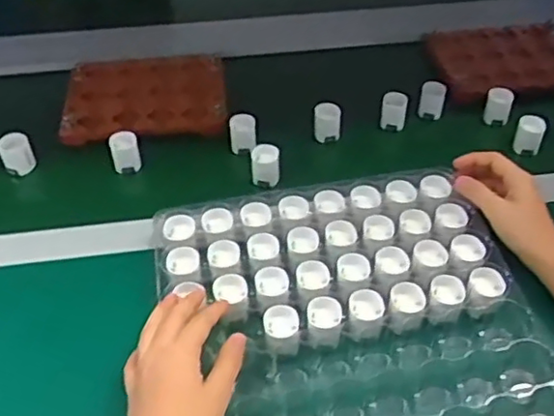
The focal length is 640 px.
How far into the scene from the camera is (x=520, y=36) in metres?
0.855

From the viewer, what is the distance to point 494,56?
814 mm

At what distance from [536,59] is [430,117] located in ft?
0.585

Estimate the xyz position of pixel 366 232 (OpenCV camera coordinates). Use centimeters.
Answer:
(8.5, 2.3, 60.4)

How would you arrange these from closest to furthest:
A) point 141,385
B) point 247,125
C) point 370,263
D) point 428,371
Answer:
point 141,385, point 428,371, point 370,263, point 247,125

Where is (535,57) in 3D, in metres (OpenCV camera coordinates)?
(0.335, -0.195, 0.818)

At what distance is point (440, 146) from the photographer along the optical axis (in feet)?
2.489

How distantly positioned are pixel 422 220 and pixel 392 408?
18.0 cm

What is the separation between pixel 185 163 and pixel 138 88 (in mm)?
126

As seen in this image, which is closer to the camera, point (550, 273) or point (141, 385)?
point (141, 385)

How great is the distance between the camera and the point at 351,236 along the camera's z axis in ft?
1.962

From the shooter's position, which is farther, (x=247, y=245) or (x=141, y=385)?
(x=247, y=245)

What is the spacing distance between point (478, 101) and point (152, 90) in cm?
39.7

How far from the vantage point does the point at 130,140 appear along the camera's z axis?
0.703m

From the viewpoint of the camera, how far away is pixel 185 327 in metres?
0.477

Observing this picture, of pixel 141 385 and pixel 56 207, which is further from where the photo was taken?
pixel 56 207

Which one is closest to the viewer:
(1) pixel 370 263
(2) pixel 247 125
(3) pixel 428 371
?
(3) pixel 428 371

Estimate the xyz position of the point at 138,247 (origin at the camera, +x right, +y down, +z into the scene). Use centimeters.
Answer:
(-13.0, 3.7, 61.6)

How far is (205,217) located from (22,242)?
0.580ft

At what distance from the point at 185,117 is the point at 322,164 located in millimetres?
173

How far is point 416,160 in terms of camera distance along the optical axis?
2.547 feet

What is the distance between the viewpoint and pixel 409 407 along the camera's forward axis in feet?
1.672

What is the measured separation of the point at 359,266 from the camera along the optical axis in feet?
1.883
